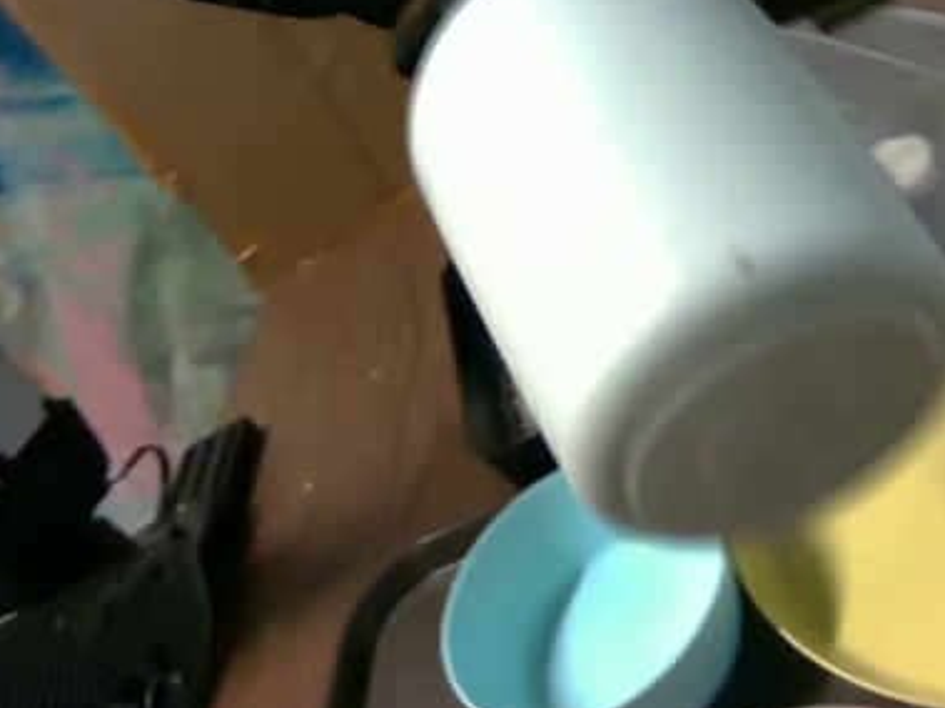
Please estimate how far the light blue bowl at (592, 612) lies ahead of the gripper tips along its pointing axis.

19.6cm

